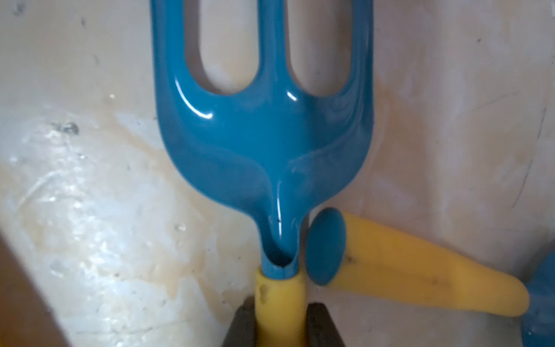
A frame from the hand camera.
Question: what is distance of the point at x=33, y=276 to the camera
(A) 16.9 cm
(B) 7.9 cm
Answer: B

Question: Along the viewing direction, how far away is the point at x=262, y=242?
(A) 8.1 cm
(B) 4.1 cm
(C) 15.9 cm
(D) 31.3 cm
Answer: A

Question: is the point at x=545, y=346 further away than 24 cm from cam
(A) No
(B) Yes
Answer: A

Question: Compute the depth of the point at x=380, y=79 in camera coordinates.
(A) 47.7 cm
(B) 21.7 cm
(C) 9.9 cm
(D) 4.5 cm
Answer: C

